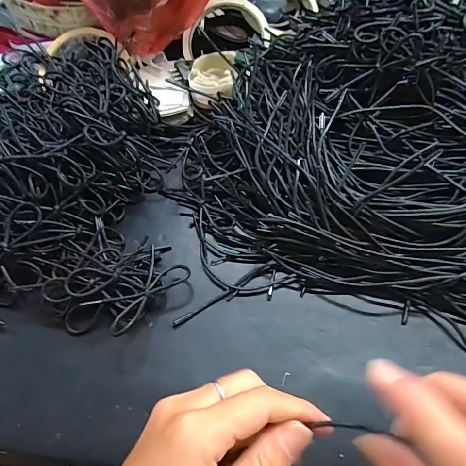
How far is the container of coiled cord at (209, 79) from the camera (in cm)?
37.8
